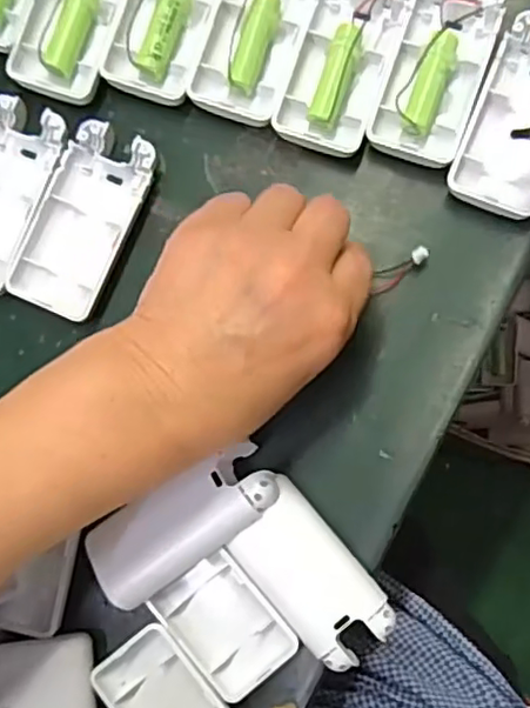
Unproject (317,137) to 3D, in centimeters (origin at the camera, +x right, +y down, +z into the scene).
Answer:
(2.7, -10.6, 35.8)

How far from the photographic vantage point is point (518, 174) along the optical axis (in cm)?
34.3

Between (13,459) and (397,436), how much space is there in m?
0.176

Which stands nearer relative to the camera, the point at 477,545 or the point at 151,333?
the point at 151,333

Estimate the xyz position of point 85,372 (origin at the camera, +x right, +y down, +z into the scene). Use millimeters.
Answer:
(-66, 8, 269)

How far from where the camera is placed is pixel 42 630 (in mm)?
339

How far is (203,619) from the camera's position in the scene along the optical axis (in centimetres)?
33.4

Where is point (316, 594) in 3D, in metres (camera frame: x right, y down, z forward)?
(0.025, 0.115, 0.323)

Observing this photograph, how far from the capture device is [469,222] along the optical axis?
1.138ft

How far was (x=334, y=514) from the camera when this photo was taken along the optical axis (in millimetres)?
335

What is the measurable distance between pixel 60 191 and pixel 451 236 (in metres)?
0.198

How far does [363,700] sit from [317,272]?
0.903 ft

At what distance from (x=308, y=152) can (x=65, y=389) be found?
177 millimetres

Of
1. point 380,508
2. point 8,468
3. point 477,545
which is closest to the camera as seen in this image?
point 8,468

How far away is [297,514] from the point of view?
33.6 cm

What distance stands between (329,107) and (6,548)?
24.9cm

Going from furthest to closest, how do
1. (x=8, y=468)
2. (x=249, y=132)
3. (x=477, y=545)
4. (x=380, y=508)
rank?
(x=477, y=545), (x=249, y=132), (x=380, y=508), (x=8, y=468)

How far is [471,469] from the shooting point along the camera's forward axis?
3.272ft

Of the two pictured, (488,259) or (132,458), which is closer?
(132,458)

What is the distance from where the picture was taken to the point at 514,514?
99.5 cm

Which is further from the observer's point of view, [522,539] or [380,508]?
[522,539]

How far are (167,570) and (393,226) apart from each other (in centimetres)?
20.1

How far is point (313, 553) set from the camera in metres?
0.329
